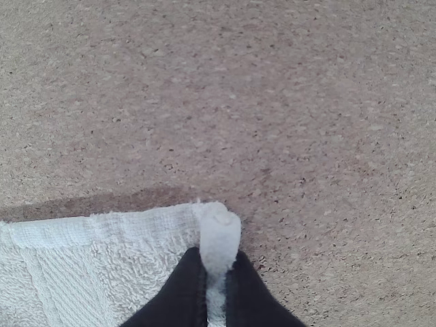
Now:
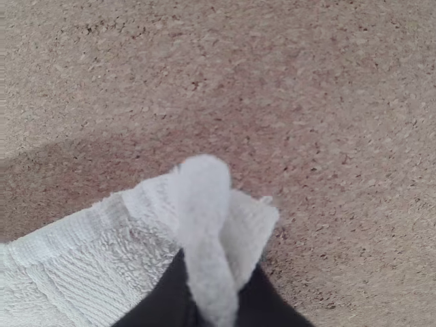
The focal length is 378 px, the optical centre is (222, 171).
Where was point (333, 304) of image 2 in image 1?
out of view
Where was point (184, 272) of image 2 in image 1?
on the gripper
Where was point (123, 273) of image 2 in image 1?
moved
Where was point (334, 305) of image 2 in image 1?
out of view
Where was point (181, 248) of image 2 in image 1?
moved
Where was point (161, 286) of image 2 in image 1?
on the gripper
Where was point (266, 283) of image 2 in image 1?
on the gripper
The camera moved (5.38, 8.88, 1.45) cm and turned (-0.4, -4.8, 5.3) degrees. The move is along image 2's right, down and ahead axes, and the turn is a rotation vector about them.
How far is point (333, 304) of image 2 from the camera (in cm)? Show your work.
In image 1: out of view, so can't triangulate
Estimated depth ≈ 10.5 cm
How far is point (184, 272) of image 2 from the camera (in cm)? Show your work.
In image 1: it moves with the camera, so can't triangulate
Estimated depth ≈ 7.6 cm
